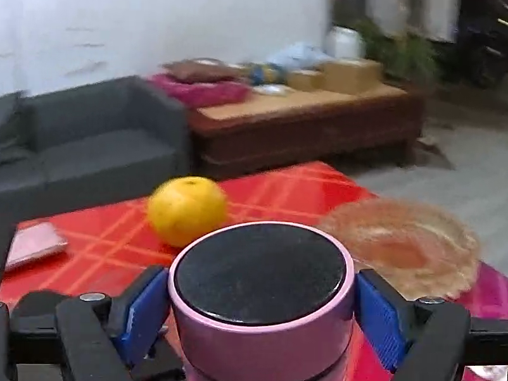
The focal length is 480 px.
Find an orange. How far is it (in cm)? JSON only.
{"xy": [186, 210], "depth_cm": 55.0}
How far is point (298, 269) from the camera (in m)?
0.136
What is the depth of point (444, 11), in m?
2.822
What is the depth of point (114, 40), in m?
2.302
